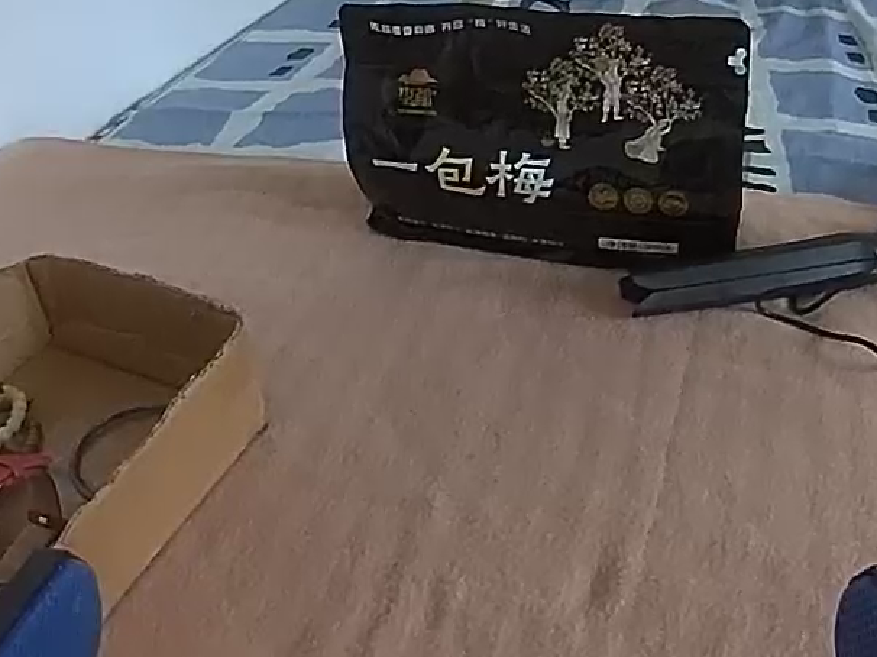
(1) If you stood opposite the camera facing the lens, which side is the box near (94, 340) on, left or right?
Solution: Right.
(2) Which side of the image has the box near (94, 340) in it, right or left?
Solution: Left.
